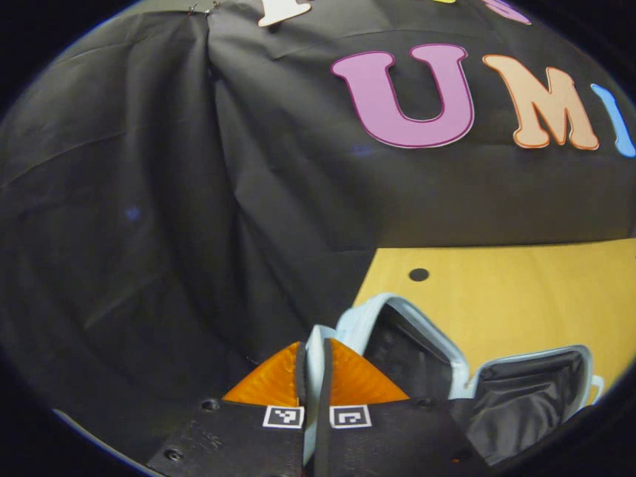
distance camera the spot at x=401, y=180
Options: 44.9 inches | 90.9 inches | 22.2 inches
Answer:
22.2 inches
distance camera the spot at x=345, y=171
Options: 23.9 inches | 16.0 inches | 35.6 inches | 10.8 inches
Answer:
23.9 inches
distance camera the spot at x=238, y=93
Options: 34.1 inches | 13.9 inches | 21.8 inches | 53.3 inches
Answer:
21.8 inches
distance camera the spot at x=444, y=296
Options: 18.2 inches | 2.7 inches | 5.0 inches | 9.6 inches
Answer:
18.2 inches
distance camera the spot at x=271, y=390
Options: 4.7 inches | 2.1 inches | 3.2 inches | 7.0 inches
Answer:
3.2 inches
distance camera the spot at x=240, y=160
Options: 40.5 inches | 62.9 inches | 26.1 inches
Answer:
26.1 inches
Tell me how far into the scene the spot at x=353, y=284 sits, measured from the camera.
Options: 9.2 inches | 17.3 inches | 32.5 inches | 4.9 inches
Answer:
32.5 inches
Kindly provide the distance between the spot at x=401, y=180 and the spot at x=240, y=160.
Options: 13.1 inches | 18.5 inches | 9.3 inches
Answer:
18.5 inches
